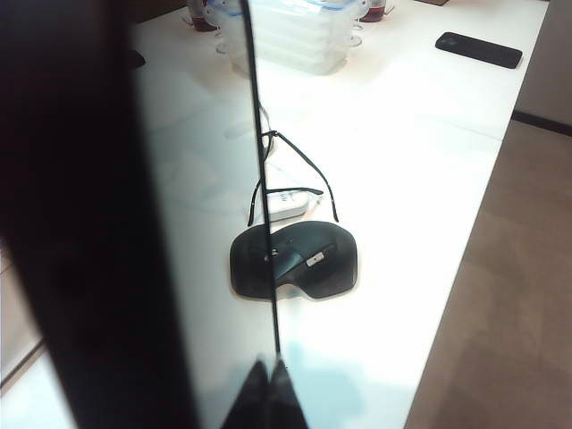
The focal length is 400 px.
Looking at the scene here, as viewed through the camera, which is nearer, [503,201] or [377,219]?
[377,219]

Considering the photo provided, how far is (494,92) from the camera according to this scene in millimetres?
727

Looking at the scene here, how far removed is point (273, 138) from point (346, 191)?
14.2 cm

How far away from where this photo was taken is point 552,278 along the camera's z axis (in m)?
1.364

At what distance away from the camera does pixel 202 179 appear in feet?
1.623

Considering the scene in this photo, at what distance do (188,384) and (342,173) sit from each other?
12.54 inches

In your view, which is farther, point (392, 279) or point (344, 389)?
point (392, 279)

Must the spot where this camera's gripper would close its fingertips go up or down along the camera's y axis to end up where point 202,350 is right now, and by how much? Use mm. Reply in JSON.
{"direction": "down", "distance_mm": 73}

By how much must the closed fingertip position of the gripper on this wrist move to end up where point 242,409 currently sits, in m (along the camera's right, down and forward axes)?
(0.000, -0.001, -0.018)

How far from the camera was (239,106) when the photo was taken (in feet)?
2.054

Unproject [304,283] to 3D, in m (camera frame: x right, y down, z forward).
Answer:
(0.010, 0.064, 0.378)

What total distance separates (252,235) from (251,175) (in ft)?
0.399

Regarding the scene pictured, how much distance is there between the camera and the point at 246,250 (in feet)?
1.305

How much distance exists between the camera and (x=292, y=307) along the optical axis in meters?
0.377

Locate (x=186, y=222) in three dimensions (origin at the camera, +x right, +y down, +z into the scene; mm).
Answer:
(-118, 8, 446)

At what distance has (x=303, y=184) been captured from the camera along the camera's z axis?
50.7 cm

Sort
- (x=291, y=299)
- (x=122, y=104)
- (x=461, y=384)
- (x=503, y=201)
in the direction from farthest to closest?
(x=503, y=201) → (x=461, y=384) → (x=122, y=104) → (x=291, y=299)

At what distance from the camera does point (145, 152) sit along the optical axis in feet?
1.724

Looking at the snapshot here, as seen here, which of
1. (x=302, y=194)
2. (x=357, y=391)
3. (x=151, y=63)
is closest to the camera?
(x=357, y=391)

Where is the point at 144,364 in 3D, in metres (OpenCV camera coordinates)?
(-0.117, 0.117, 0.321)

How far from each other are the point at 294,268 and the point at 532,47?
85.7 centimetres

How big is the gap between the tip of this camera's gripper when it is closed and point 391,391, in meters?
0.270

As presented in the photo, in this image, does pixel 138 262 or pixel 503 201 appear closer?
pixel 138 262

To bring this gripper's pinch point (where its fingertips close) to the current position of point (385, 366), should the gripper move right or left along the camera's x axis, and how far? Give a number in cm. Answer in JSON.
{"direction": "right", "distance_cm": 8.7}

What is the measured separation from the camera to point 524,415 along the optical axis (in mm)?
1038

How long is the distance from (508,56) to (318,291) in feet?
2.388

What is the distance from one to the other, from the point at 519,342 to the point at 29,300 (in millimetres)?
1246
